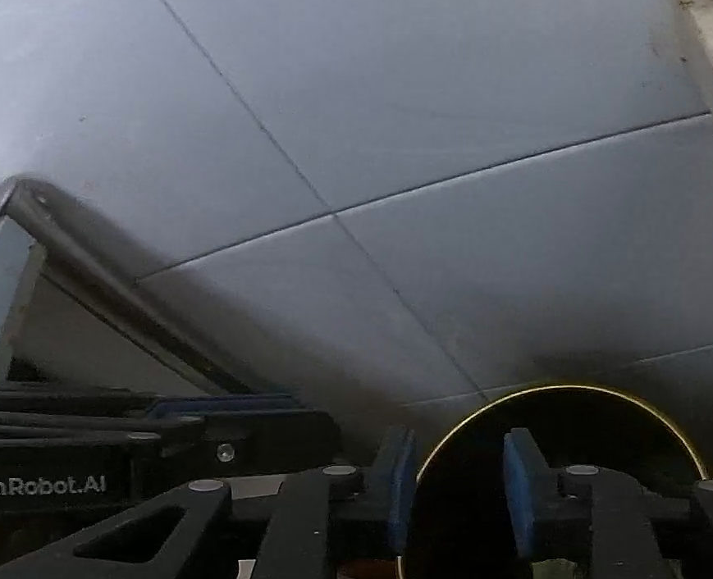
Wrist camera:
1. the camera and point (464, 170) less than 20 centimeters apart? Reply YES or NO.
NO
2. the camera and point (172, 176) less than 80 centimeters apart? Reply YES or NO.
YES
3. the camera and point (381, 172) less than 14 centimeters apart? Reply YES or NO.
NO
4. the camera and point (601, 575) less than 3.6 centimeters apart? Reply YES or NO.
NO
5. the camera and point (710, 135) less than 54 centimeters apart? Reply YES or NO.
YES
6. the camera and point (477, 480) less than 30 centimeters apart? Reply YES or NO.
NO
